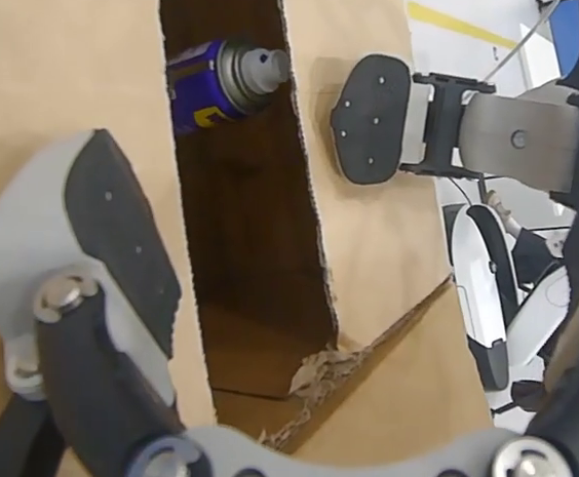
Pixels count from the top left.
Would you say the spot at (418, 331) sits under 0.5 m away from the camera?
yep
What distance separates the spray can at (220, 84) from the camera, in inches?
9.3 in
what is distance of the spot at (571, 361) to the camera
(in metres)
0.077 m
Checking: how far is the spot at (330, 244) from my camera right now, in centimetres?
20.9 cm
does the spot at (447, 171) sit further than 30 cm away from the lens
nope
